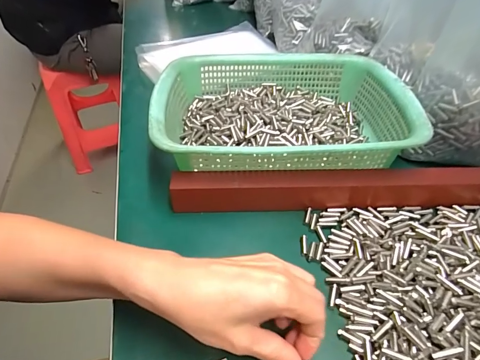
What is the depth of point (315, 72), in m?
0.369
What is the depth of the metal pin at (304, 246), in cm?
31.3
